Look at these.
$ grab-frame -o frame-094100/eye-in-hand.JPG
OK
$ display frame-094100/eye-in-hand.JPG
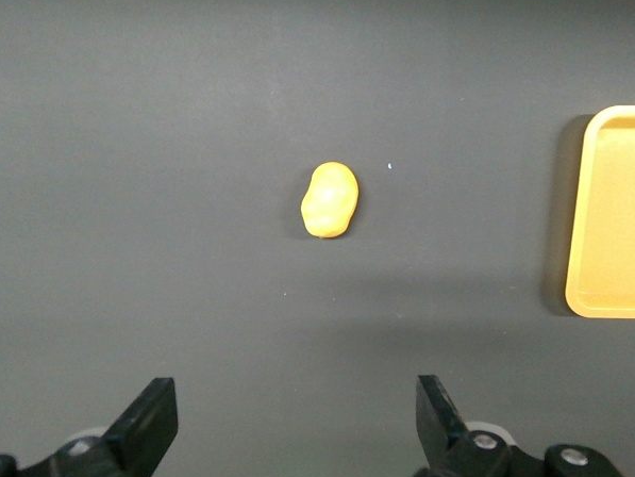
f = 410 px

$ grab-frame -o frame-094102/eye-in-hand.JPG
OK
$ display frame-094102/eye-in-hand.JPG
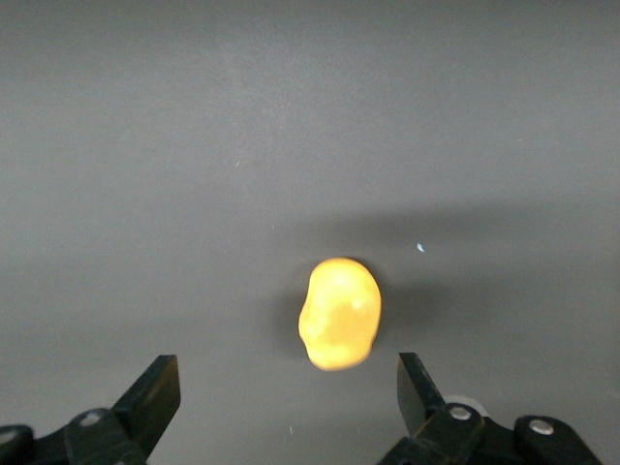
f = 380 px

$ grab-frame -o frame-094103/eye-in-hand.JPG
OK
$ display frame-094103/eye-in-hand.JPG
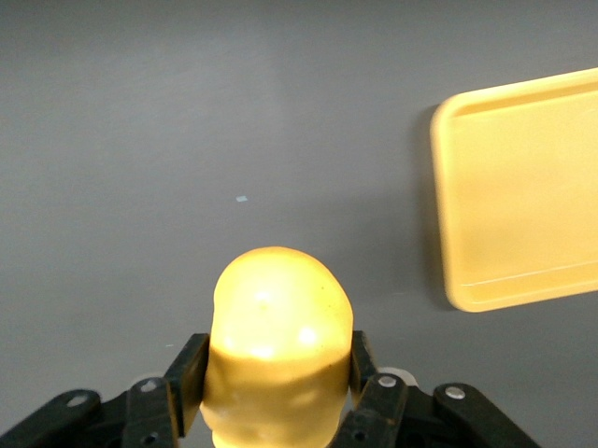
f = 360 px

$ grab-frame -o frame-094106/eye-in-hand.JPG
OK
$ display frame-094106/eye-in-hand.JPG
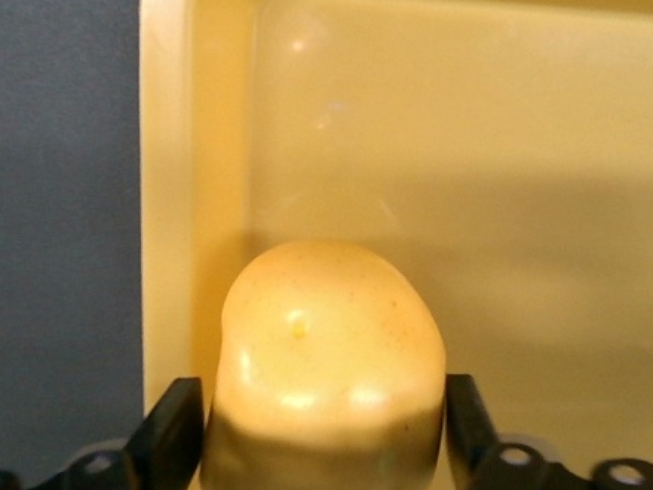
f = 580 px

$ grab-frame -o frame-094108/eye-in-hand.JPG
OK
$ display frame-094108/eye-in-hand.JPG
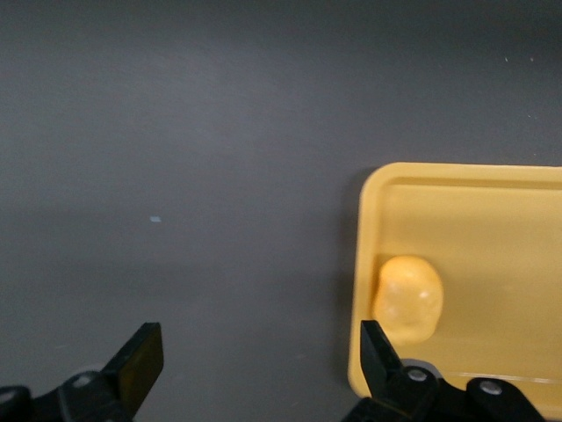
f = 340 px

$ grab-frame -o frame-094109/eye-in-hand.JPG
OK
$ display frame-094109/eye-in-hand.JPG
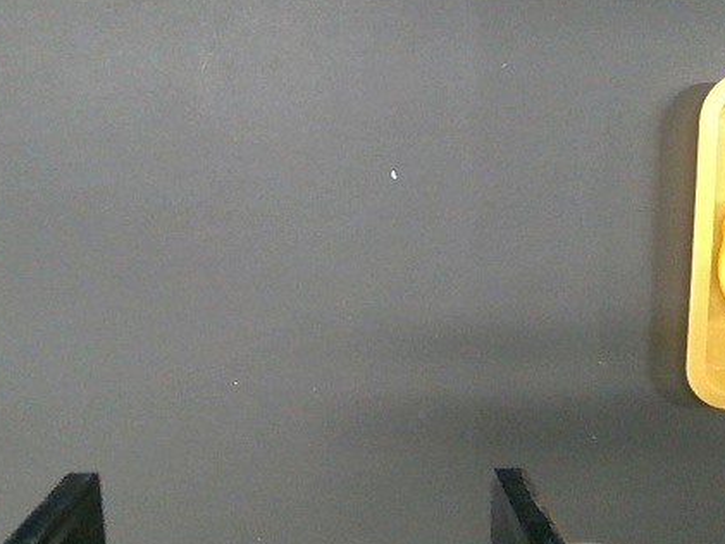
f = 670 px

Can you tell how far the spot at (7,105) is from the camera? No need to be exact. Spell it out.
Fifty-four centimetres.
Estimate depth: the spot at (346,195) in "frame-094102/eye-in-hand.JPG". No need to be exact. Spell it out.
Thirty-two centimetres.
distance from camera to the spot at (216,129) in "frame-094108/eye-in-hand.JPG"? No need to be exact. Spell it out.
Thirty-seven centimetres.
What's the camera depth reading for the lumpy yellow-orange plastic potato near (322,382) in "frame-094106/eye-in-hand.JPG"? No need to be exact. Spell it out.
Thirteen centimetres.
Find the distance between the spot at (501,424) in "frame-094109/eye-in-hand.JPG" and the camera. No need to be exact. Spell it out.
Fifty-seven centimetres.
